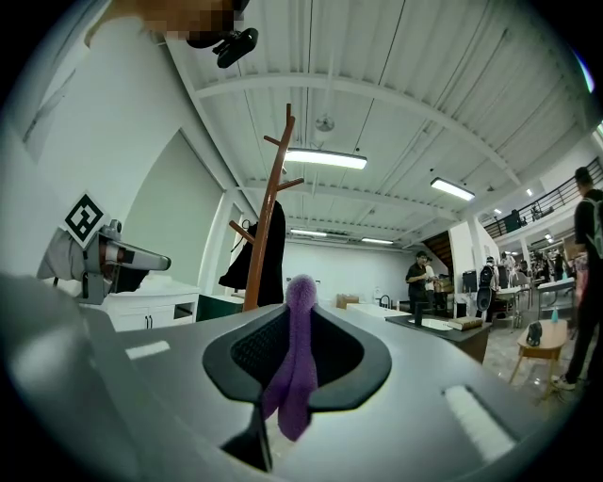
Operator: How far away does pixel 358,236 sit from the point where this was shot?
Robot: The camera sees pixel 358,236 at a depth of 4.41 metres.
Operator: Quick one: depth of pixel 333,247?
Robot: Pixel 333,247 lies at roughly 4.78 metres from the camera.
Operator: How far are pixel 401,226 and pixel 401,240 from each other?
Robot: Measured in 3D, the distance from pixel 401,226 to pixel 401,240 is 0.75 metres.
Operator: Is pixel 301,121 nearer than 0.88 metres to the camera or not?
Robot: nope
